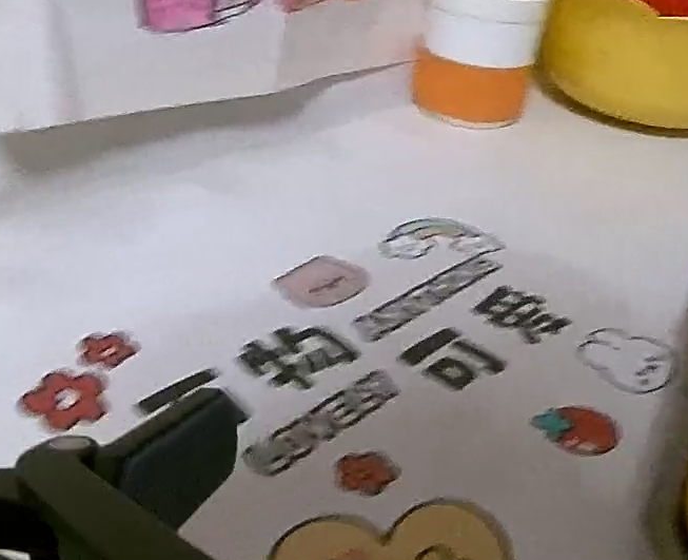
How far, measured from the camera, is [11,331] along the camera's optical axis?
0.939ft

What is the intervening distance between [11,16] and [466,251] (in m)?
0.240

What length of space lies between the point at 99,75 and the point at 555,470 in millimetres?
267

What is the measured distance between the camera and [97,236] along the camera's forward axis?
0.350 metres

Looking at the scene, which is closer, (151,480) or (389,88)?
(151,480)

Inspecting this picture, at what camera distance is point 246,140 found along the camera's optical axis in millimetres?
443

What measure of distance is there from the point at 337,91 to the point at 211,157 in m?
0.110

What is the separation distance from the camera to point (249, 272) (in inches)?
13.33

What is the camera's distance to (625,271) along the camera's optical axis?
365 mm

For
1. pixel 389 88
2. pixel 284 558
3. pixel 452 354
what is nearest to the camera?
pixel 284 558

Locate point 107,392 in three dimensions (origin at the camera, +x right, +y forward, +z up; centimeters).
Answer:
(-8.4, 26.5, -4.0)

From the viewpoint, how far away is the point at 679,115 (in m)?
0.507

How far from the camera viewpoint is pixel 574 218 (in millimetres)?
410

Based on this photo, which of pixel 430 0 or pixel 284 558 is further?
pixel 430 0

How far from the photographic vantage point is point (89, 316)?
30.0 cm

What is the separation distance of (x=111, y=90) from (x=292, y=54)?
0.377 feet

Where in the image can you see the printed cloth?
(227, 255)

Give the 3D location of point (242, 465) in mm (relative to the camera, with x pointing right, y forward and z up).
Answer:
(-33, 244, -59)
